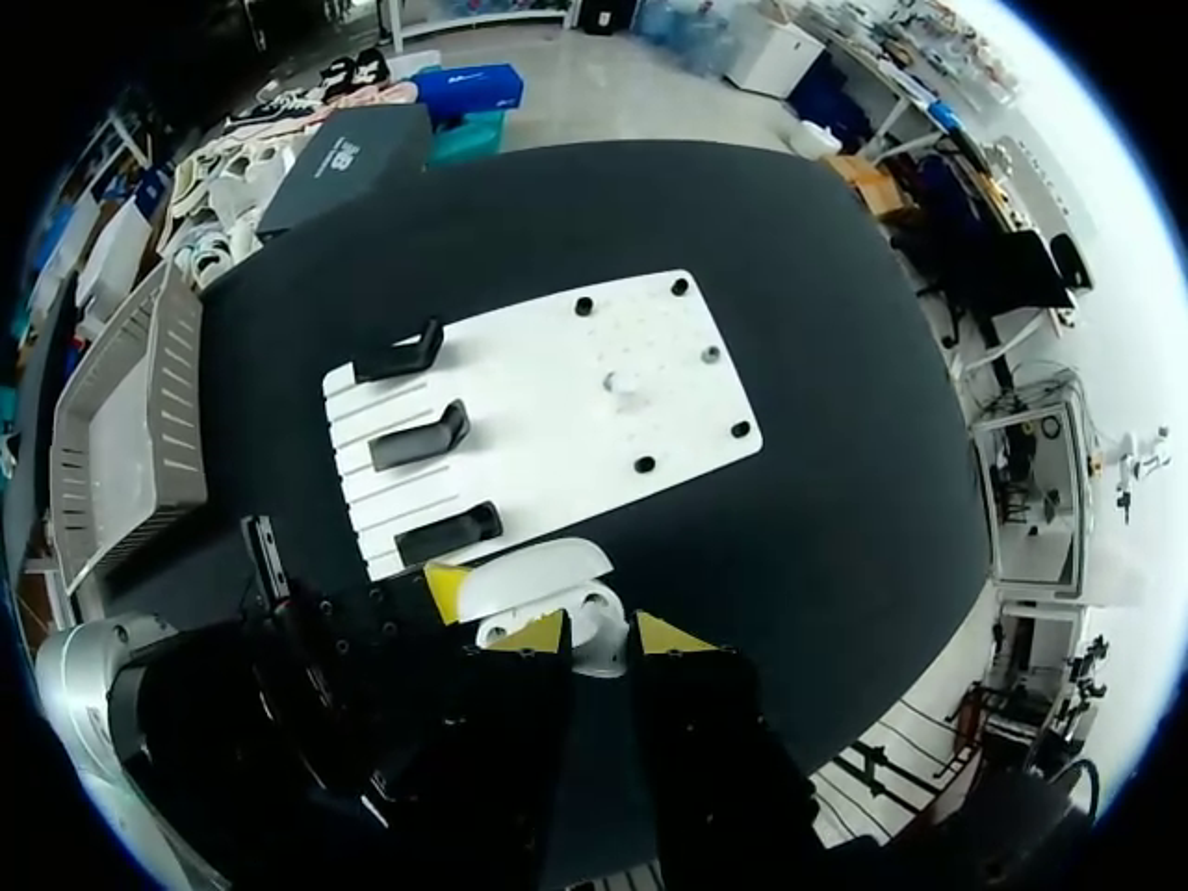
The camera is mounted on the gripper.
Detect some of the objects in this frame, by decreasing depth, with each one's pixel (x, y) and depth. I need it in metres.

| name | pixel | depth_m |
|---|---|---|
| white board | [607, 396] | 0.264 |
| black plastic bracket | [405, 359] | 0.223 |
| black plastic bracket | [398, 448] | 0.211 |
| black plastic bracket | [481, 522] | 0.209 |

